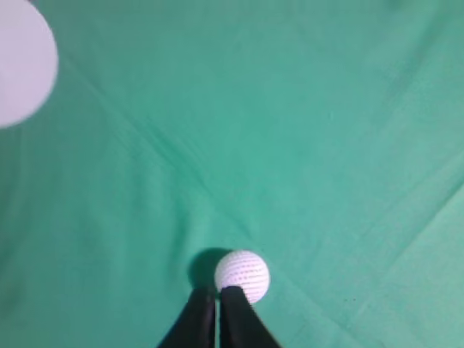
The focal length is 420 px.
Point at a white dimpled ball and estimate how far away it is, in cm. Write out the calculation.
Position in the image: (243, 268)
Edge pixels: (218, 265), (268, 284)
Size in the image = sqrt((268 - 218)**2 + (284 - 265)**2) = 53 px
True size ~ 4.0 cm
Depth = focal length * true size / size in the image = 420 * 4.0 / 53 = 31.7 cm
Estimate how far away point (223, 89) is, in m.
0.366
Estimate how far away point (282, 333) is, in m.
0.331
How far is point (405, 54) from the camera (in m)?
0.361
